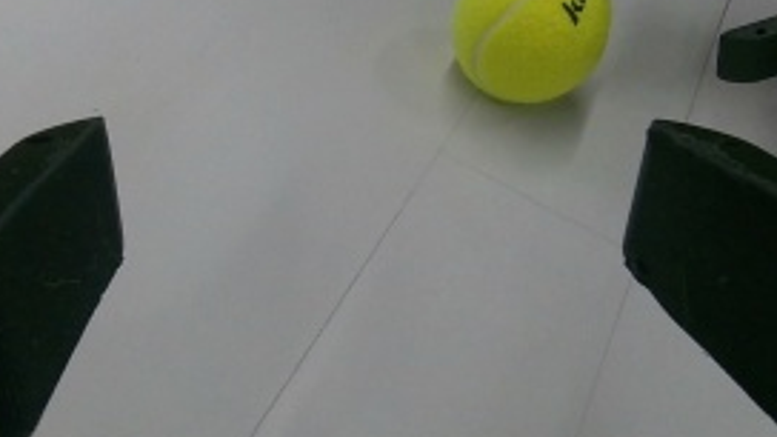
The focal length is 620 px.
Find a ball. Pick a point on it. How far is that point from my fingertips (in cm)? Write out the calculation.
Where the fingertips would meet: pixel (361, 179), depth ~ 10.8 cm
Ball: pixel (532, 24), depth ~ 24.5 cm
Forward = object depth - fingertip depth = 24.5 - 10.8 = 13.7 cm
Right of the fingertips ~ 7.4 cm
Down from the fingertips ~ -6.7 cm
Distance = sqrt(forward**2 + right**2 + down**2) = sqrt(13.7**2 + 7.4**2 + (-6.7)**2) = 17.0 cm
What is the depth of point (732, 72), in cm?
22.9
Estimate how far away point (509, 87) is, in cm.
26.6
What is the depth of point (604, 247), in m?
0.253
